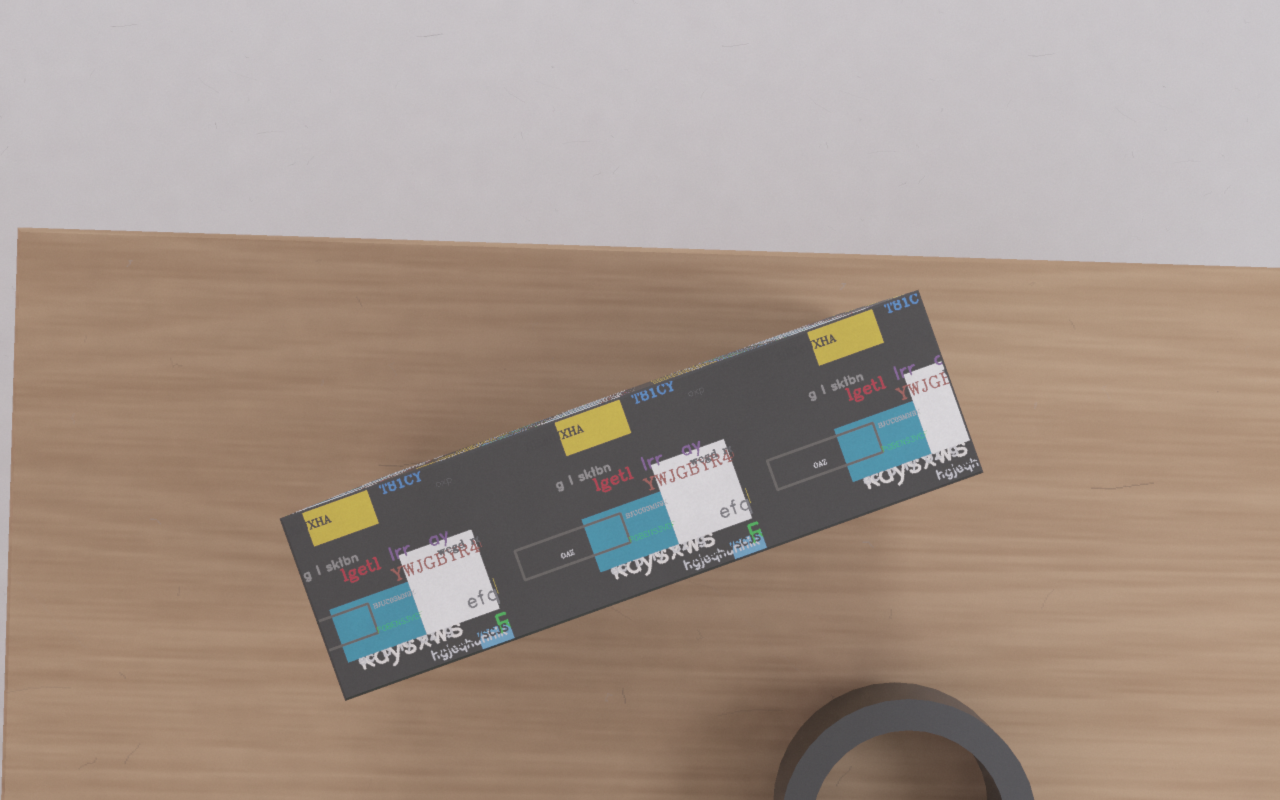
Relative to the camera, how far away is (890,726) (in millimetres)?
878

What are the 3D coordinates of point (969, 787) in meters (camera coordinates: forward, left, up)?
(0.927, -0.136, -0.159)

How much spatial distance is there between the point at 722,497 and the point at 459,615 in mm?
84

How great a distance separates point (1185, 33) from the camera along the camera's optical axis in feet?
5.382

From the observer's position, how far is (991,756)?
878 mm

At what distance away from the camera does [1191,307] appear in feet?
3.033

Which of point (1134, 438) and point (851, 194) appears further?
point (851, 194)

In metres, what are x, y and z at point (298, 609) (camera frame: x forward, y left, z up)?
(0.926, 0.140, -0.086)

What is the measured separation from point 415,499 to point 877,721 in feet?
0.954

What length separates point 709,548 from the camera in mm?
654

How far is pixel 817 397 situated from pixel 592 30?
3.367 feet

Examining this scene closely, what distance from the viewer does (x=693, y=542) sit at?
654mm

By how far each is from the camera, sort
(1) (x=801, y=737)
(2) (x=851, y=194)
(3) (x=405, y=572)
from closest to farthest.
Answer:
1. (3) (x=405, y=572)
2. (1) (x=801, y=737)
3. (2) (x=851, y=194)

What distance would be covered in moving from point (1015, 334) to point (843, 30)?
2.479ft

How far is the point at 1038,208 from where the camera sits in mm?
1642

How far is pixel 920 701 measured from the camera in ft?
2.881

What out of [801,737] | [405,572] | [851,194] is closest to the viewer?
[405,572]

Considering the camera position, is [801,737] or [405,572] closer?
[405,572]

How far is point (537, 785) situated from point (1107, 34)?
914 millimetres

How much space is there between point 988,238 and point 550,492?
3.403 feet

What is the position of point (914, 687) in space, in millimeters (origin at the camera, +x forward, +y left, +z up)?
(915, -111, -117)

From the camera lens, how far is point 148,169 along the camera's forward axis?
164.1cm
